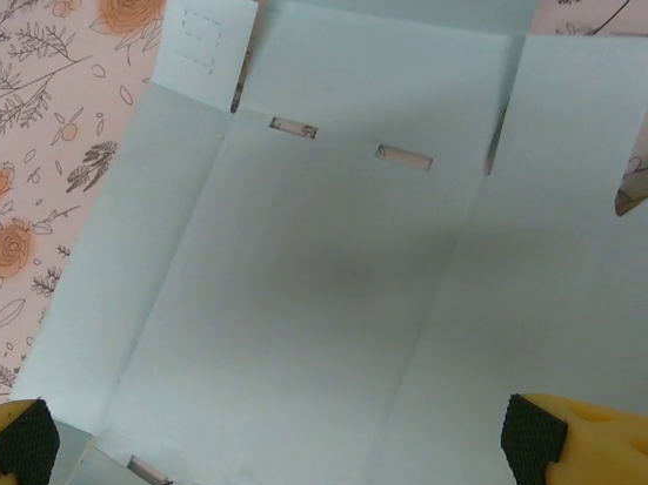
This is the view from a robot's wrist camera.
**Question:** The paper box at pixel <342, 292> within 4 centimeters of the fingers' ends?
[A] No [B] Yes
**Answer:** A

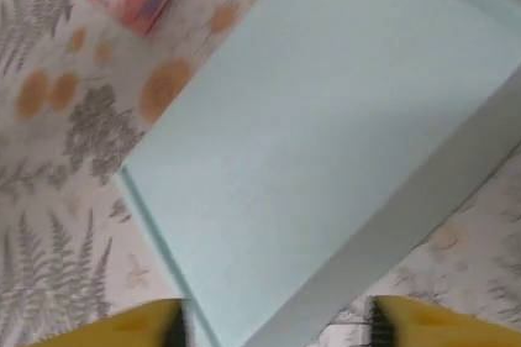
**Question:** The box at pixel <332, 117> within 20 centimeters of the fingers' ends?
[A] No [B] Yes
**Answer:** B

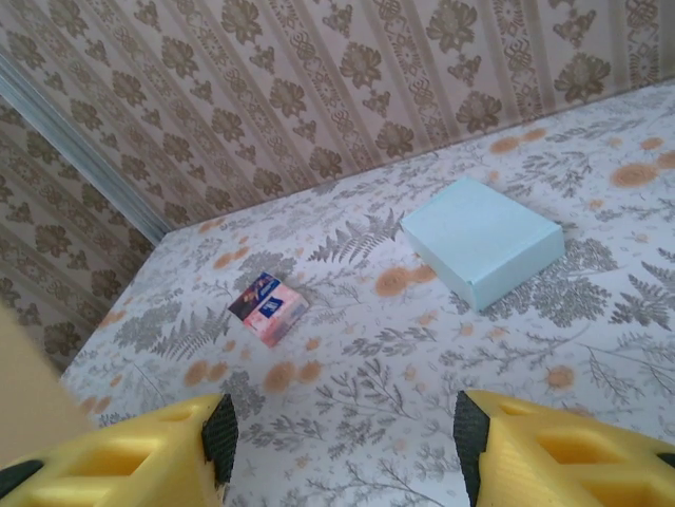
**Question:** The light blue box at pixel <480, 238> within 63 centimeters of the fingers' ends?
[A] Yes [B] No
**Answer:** A

